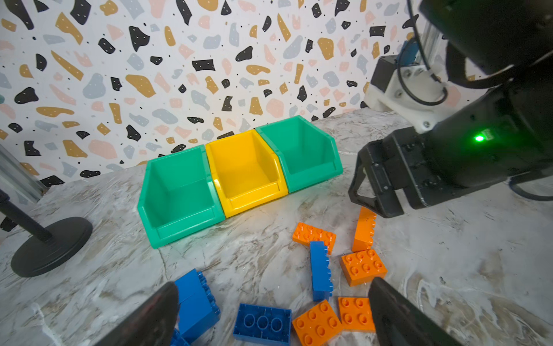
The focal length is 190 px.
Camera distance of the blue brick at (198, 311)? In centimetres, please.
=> 22.3
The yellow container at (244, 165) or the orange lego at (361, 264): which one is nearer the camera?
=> orange lego
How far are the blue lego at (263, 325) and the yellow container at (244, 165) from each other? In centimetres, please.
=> 32.8
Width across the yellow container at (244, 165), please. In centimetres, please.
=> 12.1
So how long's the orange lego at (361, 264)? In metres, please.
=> 0.051
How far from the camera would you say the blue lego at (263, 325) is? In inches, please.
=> 8.8
